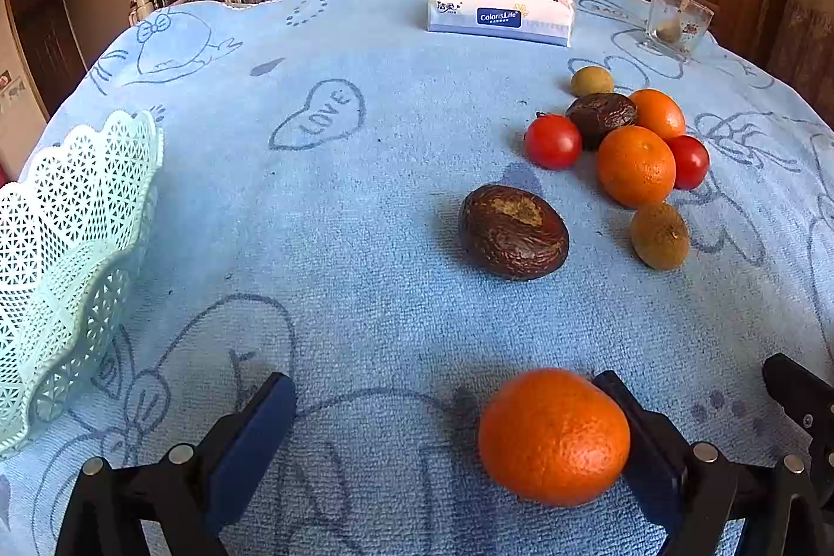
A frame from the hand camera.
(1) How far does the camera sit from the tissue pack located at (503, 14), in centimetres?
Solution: 24.8
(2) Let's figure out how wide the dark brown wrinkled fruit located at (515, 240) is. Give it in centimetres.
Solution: 3.9
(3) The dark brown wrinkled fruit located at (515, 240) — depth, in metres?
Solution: 0.116
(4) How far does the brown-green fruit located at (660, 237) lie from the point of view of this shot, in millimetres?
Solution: 121
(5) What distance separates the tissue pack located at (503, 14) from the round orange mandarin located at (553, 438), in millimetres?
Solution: 312
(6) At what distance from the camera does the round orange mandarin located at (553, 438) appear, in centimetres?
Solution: 7.0
